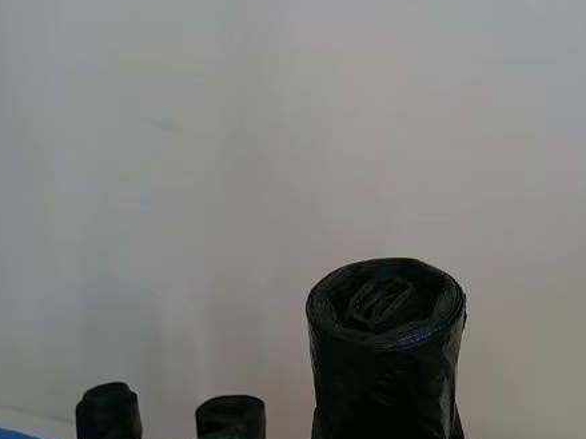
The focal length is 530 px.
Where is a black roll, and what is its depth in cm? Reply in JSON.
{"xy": [385, 316], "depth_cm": 12.7}
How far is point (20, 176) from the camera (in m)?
0.546
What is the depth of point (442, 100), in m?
0.420
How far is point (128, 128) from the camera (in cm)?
50.2
